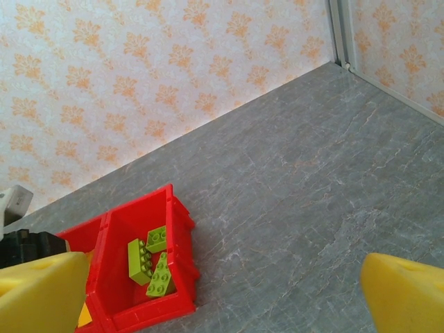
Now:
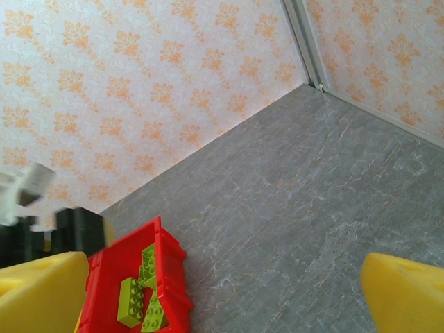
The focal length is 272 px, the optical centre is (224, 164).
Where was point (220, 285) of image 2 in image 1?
[229, 258]
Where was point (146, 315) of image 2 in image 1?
[152, 279]
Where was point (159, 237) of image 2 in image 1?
[170, 205]
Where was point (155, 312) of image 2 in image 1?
[161, 278]
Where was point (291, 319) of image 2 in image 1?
[299, 299]
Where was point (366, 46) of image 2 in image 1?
[409, 25]
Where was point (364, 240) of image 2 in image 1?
[383, 229]
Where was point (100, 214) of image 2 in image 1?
[107, 175]
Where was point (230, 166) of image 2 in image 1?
[246, 140]
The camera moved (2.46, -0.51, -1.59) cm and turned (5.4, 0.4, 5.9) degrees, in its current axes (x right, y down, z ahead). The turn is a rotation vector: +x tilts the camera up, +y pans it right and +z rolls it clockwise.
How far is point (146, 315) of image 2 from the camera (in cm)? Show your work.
In image 1: (152, 279)
Lens distortion: small
Without the rotation = (152, 279) rotated by (-5.4, -0.4, -5.9) degrees = (161, 318)
Disparity in x = 161 - 146 = 15 px
Pixels from centre = 161 - 224 = -63 px
Depth = (focal length · move right - pixels from centre · move ahead) / disparity = (272 · 2.46 - (-63) · (-1.59)) / 15 = (669.12 - 100.17) / 15 = 568.95 / 15 = 37.9 cm
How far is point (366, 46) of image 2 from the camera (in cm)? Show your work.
In image 1: (409, 25)
Lens distortion: small
Without the rotation = (409, 25) rotated by (-5.4, -0.4, -5.9) degrees = (385, 39)
Disparity in x = 385 - 366 = 19 px
Pixels from centre = 385 - 224 = 161 px
Depth = (focal length · move right - pixels from centre · move ahead) / disparity = (272 · 2.46 - 161 · (-1.59)) / 19 = (669.12 - (-255.99)) / 19 = 925.11 / 19 = 48.7 cm
